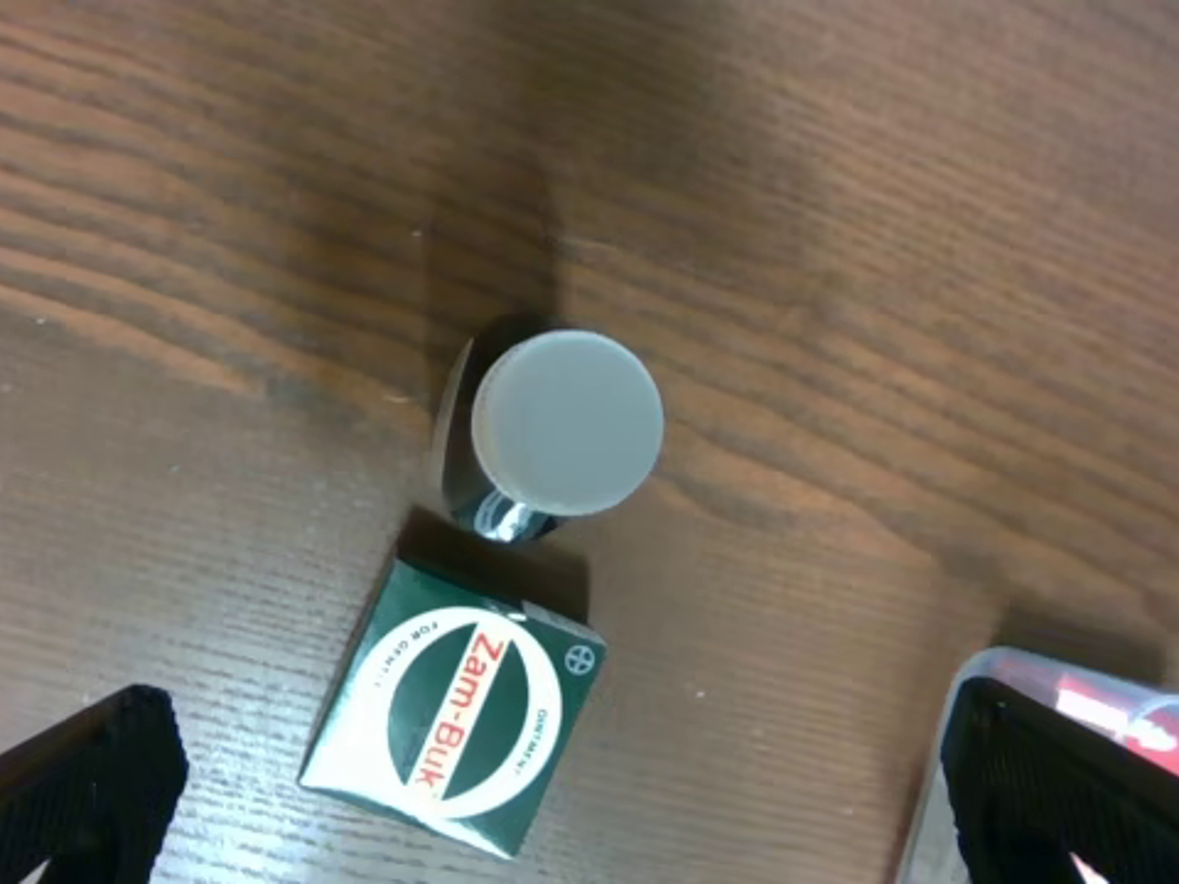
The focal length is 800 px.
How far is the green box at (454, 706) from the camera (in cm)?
20.7
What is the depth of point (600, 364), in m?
0.125
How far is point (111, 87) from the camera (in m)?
0.214
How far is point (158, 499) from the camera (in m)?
0.217
